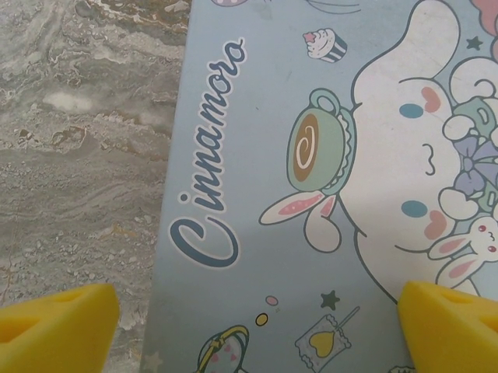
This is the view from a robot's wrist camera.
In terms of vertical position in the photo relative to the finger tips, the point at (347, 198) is further up.
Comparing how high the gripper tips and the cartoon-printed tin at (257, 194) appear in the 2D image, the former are lower.
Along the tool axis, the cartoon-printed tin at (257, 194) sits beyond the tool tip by 2 cm.
